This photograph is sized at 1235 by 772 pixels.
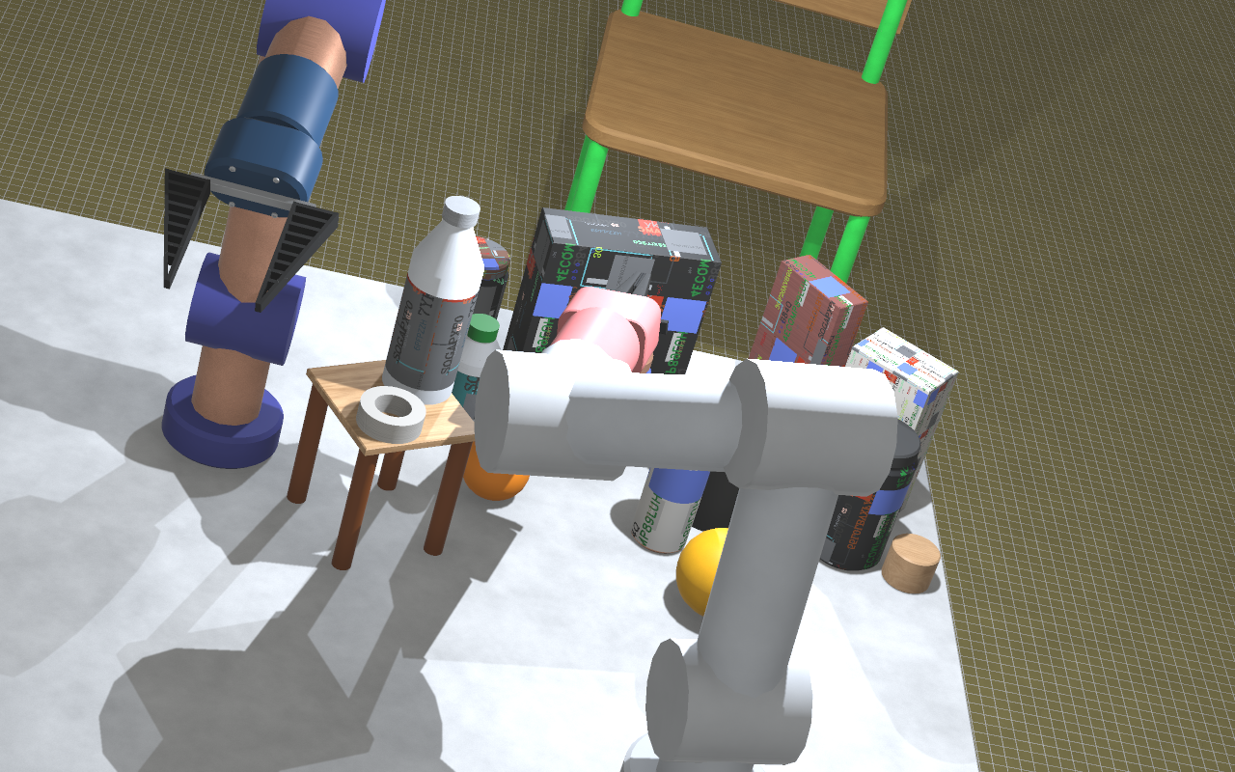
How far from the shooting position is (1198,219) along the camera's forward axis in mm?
4827

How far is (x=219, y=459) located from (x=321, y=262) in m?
1.678

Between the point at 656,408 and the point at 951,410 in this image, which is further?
the point at 951,410

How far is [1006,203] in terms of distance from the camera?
4676mm

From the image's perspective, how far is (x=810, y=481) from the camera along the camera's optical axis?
185.0 cm

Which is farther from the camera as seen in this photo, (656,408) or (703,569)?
(703,569)

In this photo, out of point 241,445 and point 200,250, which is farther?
point 200,250

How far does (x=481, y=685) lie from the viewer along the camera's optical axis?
2106 millimetres

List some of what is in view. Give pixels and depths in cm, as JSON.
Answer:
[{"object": "bottle", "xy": [437, 306], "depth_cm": 212.3}]

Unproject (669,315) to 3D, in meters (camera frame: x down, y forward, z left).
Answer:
(-0.067, 2.391, -0.049)

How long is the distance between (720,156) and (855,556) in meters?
1.257

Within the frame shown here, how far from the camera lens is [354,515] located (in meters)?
2.151

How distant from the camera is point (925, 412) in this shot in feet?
7.792

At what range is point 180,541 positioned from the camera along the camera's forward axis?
216.0 cm

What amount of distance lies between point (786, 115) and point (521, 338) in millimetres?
1376

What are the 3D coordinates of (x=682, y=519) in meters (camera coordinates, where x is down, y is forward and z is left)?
(0.121, 2.299, -0.059)

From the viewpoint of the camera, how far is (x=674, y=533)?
2.306 meters

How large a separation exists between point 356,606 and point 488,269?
0.444 metres
